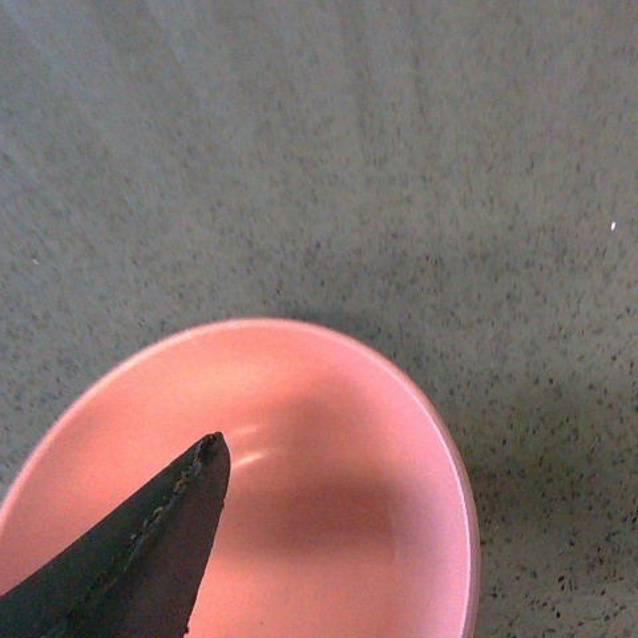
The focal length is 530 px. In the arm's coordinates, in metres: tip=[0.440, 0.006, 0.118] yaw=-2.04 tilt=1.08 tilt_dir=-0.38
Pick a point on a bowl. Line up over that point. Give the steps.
Bowl: at (346, 537)
Where the gripper would land: (442, 507)
Gap right in the image ≈ -0.036 m
Gap up in the image ≈ 0.000 m
Image right, in the arm's axes = (cos(yaw), sin(yaw)) = (cos(-2.04), sin(-2.04)) = (-0.452, -0.892)
Image up, in the arm's axes = (-sin(yaw), cos(yaw)) = (0.892, -0.452)
Move = gap right × image right + gap up × image up = -0.036 × (-0.452, -0.892) + 0.000 × (0.892, -0.452) = (0.016, 0.032) m
New position = tip + move = (0.440, 0.006) + (0.016, 0.032) = (0.456, 0.038) m
Distance to move = √(0.016² + 0.032²) = 0.036 m
Already lined up (within 0.02 m)? 0.036 ≥ 0.02, so no
